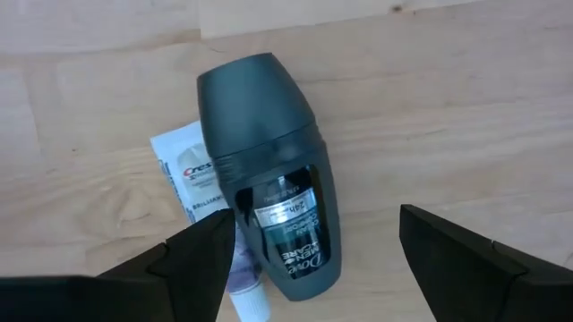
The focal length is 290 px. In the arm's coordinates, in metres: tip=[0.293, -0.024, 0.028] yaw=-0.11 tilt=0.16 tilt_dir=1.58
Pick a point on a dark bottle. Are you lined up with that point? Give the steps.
Dark bottle: at (268, 170)
Where the gripper would land: (314, 207)
Offset right in the image ≈ -0.019 m
Offset up in the image ≈ 0.015 m
Image right, in the arm's axes = (cos(yaw), sin(yaw)) = (cos(-0.11), sin(-0.11)) = (0.994, -0.110)
Image up, in the arm's axes = (-sin(yaw), cos(yaw)) = (0.110, 0.994)
Move = offset right × image right + offset up × image up = -0.019 × (0.994, -0.110) + 0.015 × (0.110, 0.994) = (-0.017, 0.017) m
New position = tip + move = (0.293, -0.024) + (-0.017, 0.017) = (0.276, -0.007) m
Distance to move = √((-0.017)² + 0.017²) = 0.024 m
Lined up (within 0.02 m)? 0.024 ≥ 0.02, so no
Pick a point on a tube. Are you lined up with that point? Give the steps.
Tube: at (201, 193)
Where the gripper would land: (314, 207)
Offset right in the image ≈ -0.053 m
Offset up in the image ≈ -0.002 m
Image right, in the arm's axes = (cos(yaw), sin(yaw)) = (cos(-0.11), sin(-0.11)) = (0.994, -0.110)
Image up, in the arm's axes = (-sin(yaw), cos(yaw)) = (0.110, 0.994)
Move = offset right × image right + offset up × image up = -0.053 × (0.994, -0.110) + (-0.002) × (0.110, 0.994) = (-0.053, 0.004) m
New position = tip + move = (0.293, -0.024) + (-0.053, 0.004) = (0.240, -0.020) m
Distance to move = √((-0.053)² + 0.004²) = 0.053 m
Lined up (within 0.02 m)? 0.053 ≥ 0.02, so no
